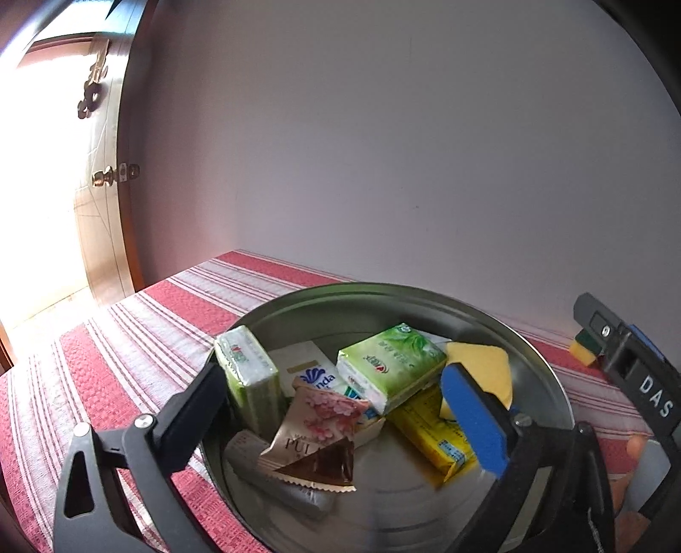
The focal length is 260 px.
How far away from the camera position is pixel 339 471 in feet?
0.42

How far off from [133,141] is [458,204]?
98.6 cm

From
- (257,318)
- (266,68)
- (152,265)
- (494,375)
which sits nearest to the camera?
(494,375)

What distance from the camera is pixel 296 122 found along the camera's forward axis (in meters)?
0.40

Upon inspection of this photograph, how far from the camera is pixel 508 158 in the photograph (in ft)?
0.91

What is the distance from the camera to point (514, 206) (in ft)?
0.99

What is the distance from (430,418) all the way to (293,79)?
0.54 meters

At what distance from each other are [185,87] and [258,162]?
0.39m

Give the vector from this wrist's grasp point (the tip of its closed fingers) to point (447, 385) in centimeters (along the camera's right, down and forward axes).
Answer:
(4.9, 0.9, -2.8)

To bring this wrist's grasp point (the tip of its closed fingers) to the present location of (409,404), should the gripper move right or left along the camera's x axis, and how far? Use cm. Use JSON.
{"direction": "right", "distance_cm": 5.8}

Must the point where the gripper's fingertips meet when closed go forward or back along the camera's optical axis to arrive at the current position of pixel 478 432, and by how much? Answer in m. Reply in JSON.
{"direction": "back", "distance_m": 0.058}

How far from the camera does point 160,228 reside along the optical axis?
0.73 m

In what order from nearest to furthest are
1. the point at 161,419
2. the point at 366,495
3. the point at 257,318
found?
the point at 161,419, the point at 366,495, the point at 257,318

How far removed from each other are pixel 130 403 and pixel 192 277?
0.29 meters

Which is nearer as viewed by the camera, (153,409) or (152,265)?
(153,409)

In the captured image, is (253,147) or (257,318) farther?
(253,147)

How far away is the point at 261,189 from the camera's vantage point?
1.611 ft

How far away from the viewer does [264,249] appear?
544mm

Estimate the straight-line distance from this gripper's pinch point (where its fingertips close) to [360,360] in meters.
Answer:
0.06

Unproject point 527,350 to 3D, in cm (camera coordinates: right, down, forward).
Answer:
(17.4, 5.8, 18.7)

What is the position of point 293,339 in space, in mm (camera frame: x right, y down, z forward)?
(-42, 52, 251)

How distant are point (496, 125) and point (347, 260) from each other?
33.8 centimetres

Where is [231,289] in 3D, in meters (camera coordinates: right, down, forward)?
(-0.168, 0.006, 0.399)

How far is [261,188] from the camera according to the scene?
489 mm

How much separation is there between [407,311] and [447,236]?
169 millimetres

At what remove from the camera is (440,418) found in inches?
6.85

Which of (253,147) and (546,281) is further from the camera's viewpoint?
(253,147)
